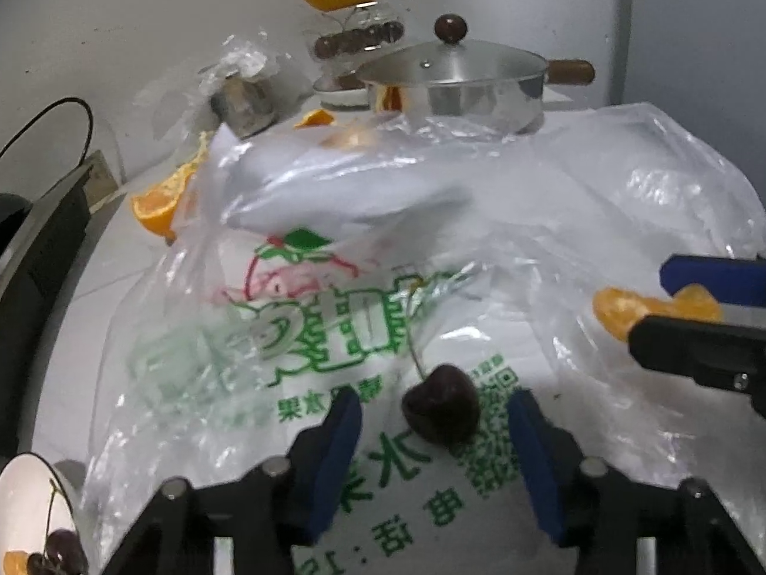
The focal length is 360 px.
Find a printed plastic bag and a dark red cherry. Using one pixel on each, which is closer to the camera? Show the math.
Printed plastic bag: pixel (329, 341), depth ≈ 16.4 cm
Dark red cherry: pixel (442, 413), depth ≈ 12.0 cm
Comparison: 12.0 < 16.4
Closer: dark red cherry
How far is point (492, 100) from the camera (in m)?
0.241
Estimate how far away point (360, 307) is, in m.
0.170
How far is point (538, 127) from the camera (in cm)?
30.3
